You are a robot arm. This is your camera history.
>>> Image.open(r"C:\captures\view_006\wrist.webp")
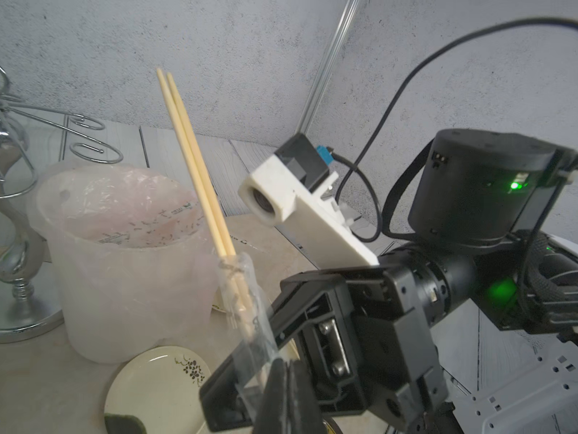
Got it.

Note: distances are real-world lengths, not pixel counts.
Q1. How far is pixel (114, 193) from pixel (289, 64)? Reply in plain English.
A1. Pixel (114, 193) and pixel (289, 64) are 56.8 cm apart.

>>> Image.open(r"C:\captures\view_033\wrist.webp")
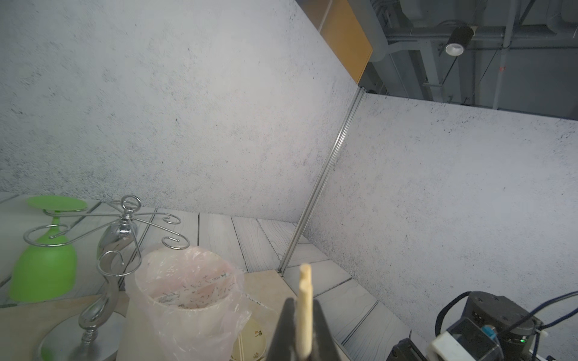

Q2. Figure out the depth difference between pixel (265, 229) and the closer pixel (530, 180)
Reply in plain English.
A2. Compared with pixel (530, 180), pixel (265, 229) is farther from the lens by 34.2 cm.

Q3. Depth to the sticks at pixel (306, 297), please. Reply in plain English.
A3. The camera's distance to the sticks at pixel (306, 297) comes out to 7.5 cm.

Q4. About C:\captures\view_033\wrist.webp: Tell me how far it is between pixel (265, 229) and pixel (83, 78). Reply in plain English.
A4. The straight-line distance between pixel (265, 229) and pixel (83, 78) is 67.8 cm.

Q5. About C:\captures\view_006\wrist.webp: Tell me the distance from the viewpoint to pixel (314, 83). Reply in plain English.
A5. The scene depth at pixel (314, 83) is 79.8 cm.

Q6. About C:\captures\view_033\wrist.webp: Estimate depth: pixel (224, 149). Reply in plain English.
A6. The depth of pixel (224, 149) is 63.7 cm.

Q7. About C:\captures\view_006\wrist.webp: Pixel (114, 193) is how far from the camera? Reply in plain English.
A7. The z-distance from the camera to pixel (114, 193) is 35.1 cm.

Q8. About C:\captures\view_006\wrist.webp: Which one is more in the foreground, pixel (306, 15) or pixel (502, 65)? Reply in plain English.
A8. For pixel (306, 15) versus pixel (502, 65), closer to the camera is pixel (502, 65).

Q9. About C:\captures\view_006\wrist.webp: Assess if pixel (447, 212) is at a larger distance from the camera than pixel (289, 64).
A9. No.

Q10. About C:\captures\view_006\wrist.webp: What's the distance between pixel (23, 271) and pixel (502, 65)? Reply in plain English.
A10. The actual distance between pixel (23, 271) and pixel (502, 65) is close to 96.2 cm.

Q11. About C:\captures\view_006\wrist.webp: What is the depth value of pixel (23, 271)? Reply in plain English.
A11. The camera sees pixel (23, 271) at a depth of 34.6 cm.

